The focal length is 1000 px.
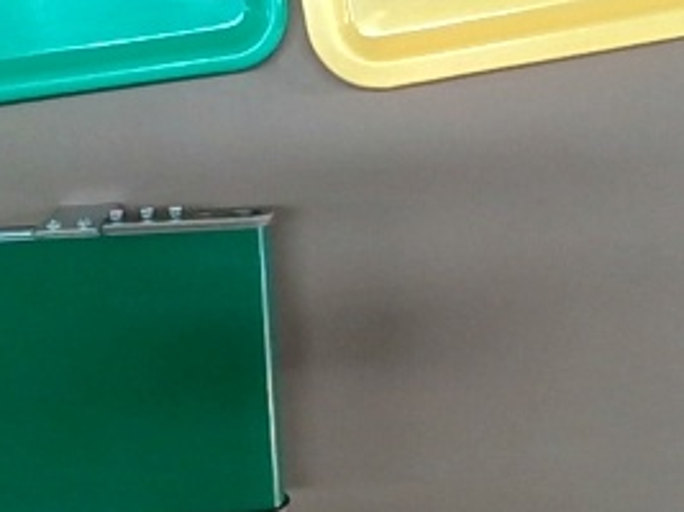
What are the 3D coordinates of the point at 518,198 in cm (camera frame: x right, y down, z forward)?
(9.6, -3.2, 54.4)

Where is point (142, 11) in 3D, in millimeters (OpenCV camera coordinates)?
(-105, -128, 512)

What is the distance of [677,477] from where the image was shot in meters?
0.590

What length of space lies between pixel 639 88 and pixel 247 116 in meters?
0.210

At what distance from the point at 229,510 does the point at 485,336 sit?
0.562 feet

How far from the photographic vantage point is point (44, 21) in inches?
20.14

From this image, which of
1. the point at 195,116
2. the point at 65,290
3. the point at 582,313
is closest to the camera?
the point at 65,290

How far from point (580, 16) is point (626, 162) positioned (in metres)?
0.086

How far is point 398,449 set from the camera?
1.898 ft

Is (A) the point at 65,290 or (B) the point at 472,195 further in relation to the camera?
(B) the point at 472,195

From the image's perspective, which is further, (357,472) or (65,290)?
(357,472)

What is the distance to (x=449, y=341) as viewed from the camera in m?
0.563

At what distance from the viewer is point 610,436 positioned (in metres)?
0.581

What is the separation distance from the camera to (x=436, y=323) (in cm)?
56.0

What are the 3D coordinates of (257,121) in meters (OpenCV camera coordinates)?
(-0.046, -0.072, 0.529)

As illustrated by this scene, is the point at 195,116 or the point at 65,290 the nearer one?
the point at 65,290

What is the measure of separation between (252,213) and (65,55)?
128 millimetres

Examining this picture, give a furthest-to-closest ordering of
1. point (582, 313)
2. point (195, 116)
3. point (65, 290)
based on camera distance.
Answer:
point (582, 313) → point (195, 116) → point (65, 290)

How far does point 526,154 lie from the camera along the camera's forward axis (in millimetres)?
539

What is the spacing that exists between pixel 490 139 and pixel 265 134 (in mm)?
121

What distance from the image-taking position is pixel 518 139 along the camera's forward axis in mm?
536

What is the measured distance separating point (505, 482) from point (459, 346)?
8.9 centimetres

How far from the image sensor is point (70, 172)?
20.95 inches
